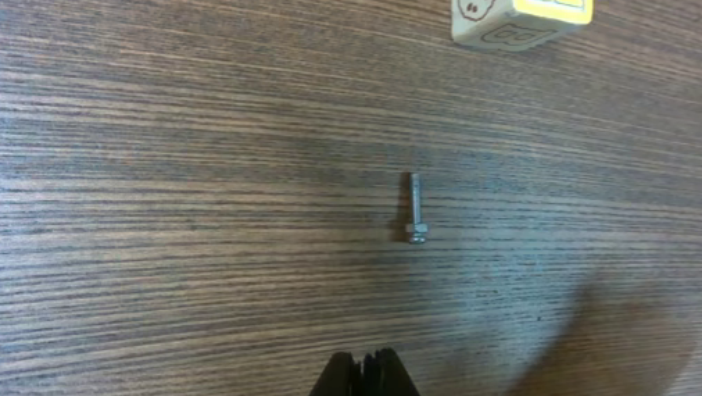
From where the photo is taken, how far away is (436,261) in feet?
0.498

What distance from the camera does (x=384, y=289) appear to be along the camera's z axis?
0.145 m

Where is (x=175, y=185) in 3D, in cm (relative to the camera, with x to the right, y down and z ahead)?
(-4.7, -0.3, 12.2)

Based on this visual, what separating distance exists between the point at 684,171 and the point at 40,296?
0.246 m

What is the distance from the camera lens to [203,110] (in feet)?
0.408

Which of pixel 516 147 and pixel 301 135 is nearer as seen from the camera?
pixel 301 135

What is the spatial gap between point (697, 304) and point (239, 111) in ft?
0.731

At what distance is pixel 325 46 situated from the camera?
0.136m

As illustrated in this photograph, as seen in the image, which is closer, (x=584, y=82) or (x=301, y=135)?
(x=301, y=135)

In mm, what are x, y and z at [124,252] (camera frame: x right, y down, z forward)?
(-59, 14, 118)

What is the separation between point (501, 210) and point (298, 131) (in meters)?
0.079

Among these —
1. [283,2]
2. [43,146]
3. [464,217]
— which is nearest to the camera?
[43,146]

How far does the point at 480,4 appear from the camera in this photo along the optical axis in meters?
0.137

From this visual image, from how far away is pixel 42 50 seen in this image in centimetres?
11.1

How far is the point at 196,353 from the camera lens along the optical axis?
12.5 centimetres

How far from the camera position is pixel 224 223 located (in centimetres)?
12.7

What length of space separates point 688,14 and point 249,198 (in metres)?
0.208

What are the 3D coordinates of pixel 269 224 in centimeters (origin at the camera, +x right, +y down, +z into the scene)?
(-2.3, 0.8, 13.2)

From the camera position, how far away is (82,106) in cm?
11.4

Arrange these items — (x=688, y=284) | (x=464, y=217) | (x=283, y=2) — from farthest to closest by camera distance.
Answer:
(x=688, y=284) > (x=464, y=217) > (x=283, y=2)

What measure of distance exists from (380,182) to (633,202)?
0.389 feet

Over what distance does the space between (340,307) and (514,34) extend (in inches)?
4.01

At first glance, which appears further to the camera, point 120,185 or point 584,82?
point 584,82
